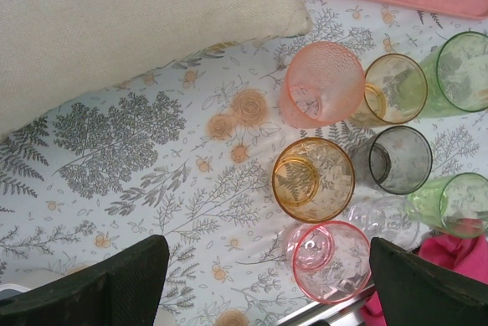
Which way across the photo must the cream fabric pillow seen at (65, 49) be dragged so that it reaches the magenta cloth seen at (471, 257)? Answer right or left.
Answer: right
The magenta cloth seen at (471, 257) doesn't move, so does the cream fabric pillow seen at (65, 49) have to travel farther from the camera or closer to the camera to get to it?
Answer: farther
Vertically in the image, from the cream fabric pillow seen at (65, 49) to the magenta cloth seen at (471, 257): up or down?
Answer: down
